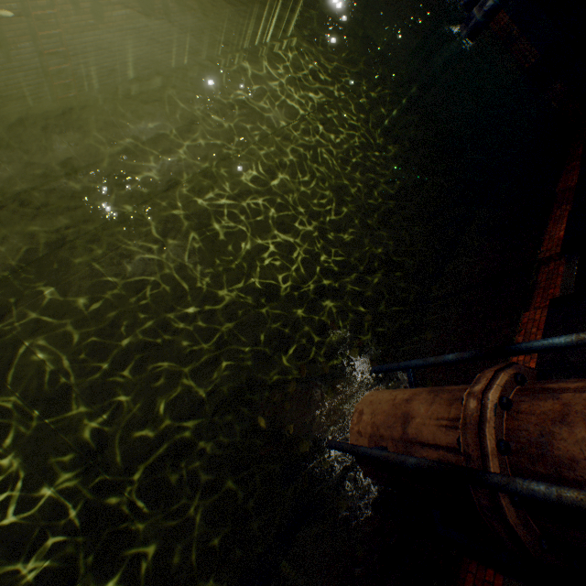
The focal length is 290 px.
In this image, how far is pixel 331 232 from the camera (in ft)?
32.6

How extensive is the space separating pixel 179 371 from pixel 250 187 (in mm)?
5742

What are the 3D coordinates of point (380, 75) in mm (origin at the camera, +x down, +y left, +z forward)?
(-9933, -3994, 13383)

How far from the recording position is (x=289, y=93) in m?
10.7

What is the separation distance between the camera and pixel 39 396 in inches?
211

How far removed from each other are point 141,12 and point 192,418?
28.5 ft

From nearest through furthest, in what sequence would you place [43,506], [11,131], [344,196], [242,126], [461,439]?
[461,439] < [43,506] < [11,131] < [242,126] < [344,196]

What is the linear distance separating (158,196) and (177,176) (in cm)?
78

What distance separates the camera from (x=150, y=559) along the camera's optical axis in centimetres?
514

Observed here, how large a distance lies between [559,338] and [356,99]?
14.0 metres

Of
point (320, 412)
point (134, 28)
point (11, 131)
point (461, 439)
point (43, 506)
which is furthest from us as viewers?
point (134, 28)

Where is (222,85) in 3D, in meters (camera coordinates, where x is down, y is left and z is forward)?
(-6.38, 2.18, 9.01)

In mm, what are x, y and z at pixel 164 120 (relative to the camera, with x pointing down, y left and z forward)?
(-4634, 3454, 7867)

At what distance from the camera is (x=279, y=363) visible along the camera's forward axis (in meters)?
7.35

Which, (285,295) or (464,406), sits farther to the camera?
(285,295)

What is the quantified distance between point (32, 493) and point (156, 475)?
192 centimetres

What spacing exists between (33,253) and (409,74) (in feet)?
48.5

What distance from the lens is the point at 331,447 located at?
10.2 feet

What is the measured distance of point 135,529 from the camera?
523cm

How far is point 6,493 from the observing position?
4.90 m

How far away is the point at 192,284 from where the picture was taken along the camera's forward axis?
24.2ft

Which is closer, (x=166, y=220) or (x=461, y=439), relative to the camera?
(x=461, y=439)

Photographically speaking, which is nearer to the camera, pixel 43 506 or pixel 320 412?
pixel 320 412
